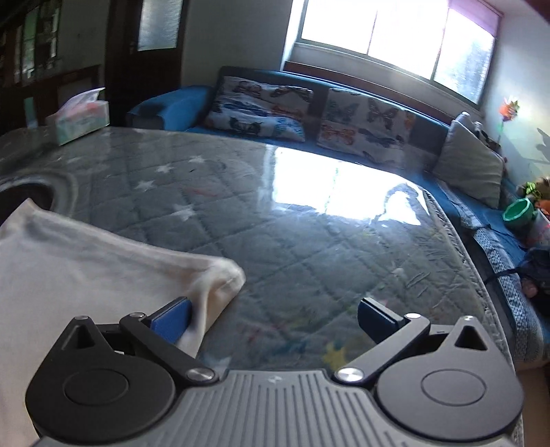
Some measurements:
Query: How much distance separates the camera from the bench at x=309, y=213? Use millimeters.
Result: 272 mm.
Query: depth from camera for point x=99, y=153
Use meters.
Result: Looks like 0.319 m.
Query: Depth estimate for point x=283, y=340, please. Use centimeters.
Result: Depth: 15.7 cm.
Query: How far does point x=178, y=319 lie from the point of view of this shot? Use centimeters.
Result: 11.1 cm or so.
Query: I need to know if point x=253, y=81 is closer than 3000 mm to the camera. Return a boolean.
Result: true
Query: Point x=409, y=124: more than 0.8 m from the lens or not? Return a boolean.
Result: true
